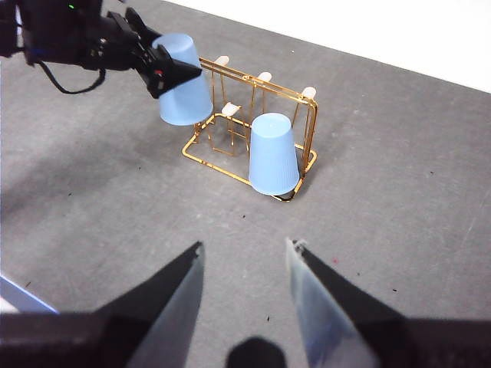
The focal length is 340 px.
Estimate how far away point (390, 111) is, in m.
0.71
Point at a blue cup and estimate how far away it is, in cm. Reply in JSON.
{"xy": [273, 168], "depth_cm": 50.2}
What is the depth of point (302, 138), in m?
0.66
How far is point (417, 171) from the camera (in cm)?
61.7
